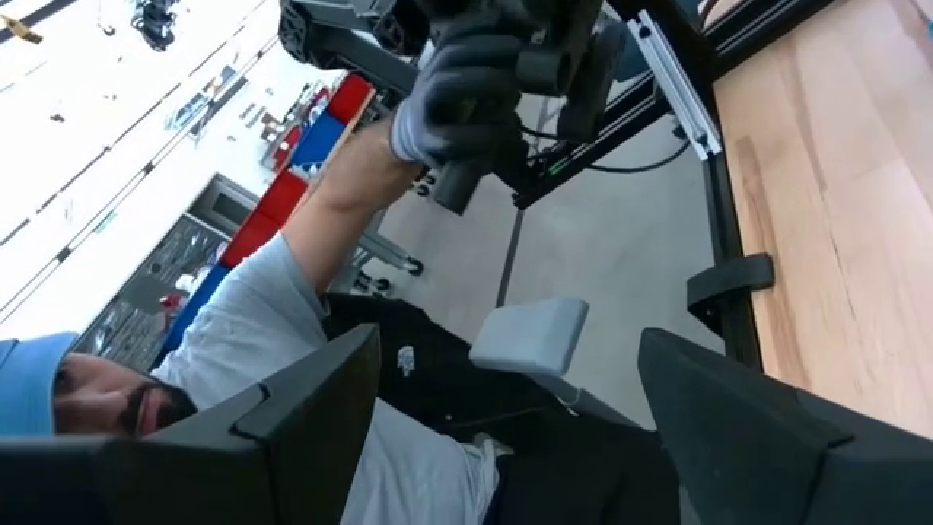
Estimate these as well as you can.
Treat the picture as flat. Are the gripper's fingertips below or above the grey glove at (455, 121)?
below
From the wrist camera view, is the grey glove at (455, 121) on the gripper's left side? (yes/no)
yes
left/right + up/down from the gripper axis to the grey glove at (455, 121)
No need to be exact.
left: 2 cm and up: 3 cm
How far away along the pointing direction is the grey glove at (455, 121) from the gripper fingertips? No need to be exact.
roughly 22 cm
